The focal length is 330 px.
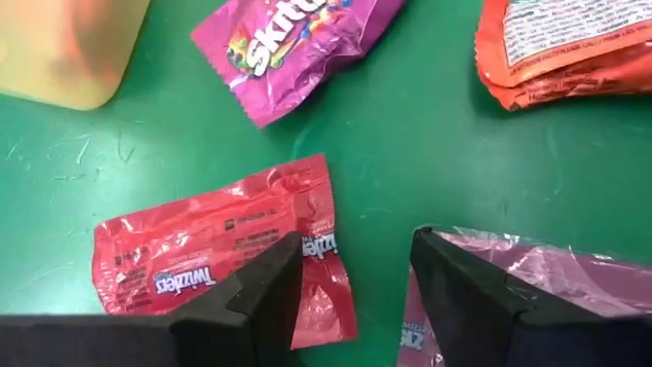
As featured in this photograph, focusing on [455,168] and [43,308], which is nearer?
[455,168]

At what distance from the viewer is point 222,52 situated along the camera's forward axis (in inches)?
5.44

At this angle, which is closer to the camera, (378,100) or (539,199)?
(539,199)

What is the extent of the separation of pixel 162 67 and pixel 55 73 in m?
0.04

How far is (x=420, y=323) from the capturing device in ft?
0.34

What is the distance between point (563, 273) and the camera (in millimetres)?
93

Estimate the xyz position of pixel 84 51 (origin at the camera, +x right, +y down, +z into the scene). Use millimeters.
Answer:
(-104, -57, 143)

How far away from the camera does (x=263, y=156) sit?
0.436 ft

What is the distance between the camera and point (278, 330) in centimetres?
7.5

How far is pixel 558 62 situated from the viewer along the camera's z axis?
0.307 ft

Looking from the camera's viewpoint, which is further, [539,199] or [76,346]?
[539,199]

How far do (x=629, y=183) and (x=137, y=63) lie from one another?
0.20m

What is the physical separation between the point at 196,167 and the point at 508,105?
0.12 meters

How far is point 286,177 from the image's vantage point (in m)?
0.12

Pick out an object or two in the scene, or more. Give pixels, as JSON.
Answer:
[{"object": "crinkled pale-pink wrapper", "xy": [553, 287]}]

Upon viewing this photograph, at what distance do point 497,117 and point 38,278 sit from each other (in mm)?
211

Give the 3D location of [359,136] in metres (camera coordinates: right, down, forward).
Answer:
(0.012, -0.017, 0.122)

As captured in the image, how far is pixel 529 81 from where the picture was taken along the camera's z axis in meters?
0.10
